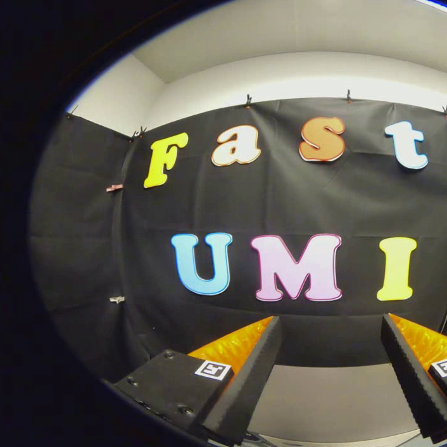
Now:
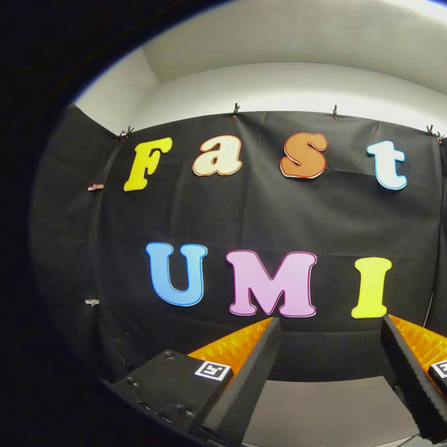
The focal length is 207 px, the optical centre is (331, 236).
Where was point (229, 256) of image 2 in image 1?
[254, 242]
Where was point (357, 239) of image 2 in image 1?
[381, 219]
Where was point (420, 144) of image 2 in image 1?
[437, 124]
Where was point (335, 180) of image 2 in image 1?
[356, 162]
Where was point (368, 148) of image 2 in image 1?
[386, 129]
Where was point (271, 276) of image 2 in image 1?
[296, 260]
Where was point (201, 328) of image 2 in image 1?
[227, 316]
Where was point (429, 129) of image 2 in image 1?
[445, 109]
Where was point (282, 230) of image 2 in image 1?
[305, 213]
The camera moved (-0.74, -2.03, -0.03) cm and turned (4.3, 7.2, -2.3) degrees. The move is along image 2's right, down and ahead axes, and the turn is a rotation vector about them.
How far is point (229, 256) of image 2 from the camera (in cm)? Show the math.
In image 1: (254, 242)
Lens distortion: too large to triangulate
Estimated depth ≈ 73.7 cm
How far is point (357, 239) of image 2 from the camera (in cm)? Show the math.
In image 1: (381, 219)
Lens distortion: small
Corrected for the turn = (381, 219) rotated by (-4.3, -7.2, 2.3) degrees = (354, 236)
Parallax in x = 354 − 357 = -3 px, too small to triangulate
Estimated depth ≈ 82.5 cm
